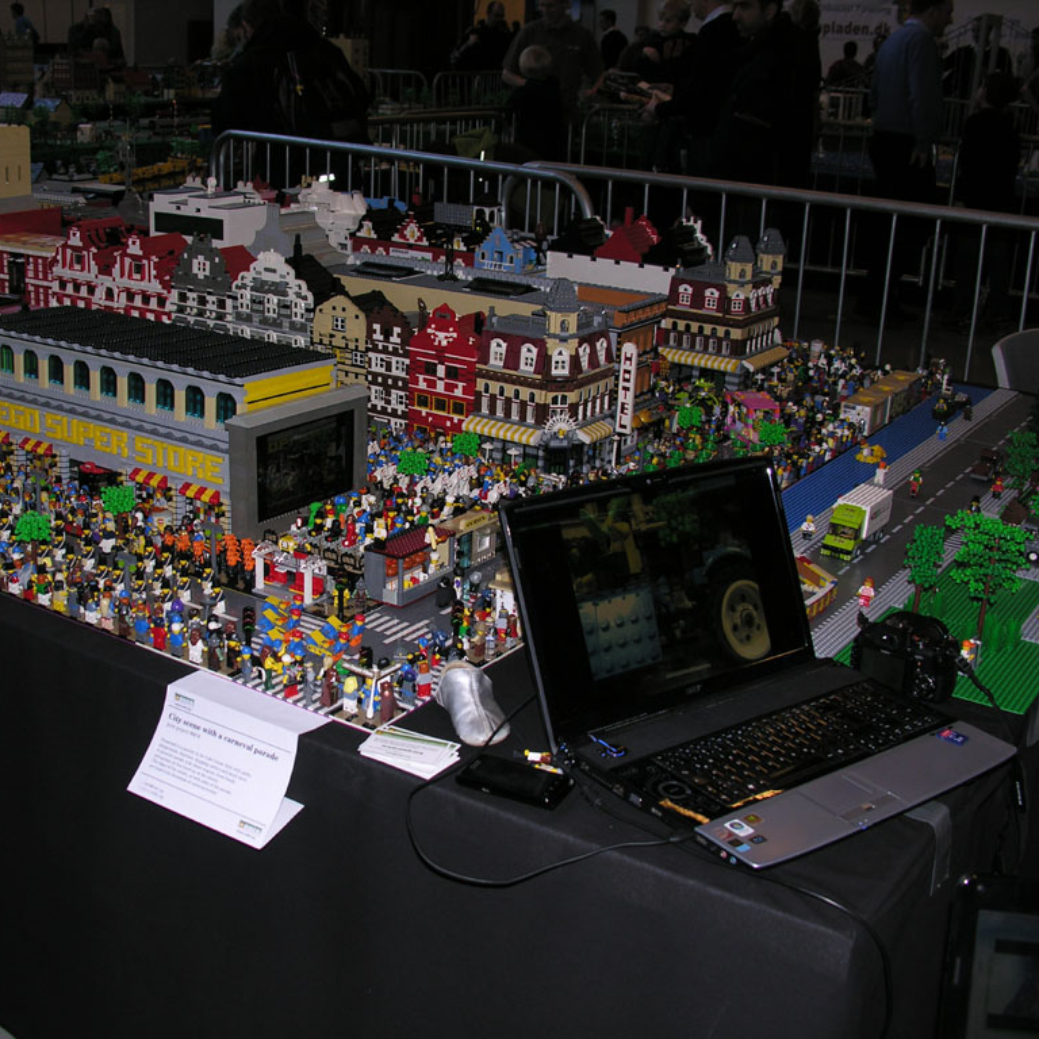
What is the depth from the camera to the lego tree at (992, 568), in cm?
189.9
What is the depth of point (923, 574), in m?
1.962
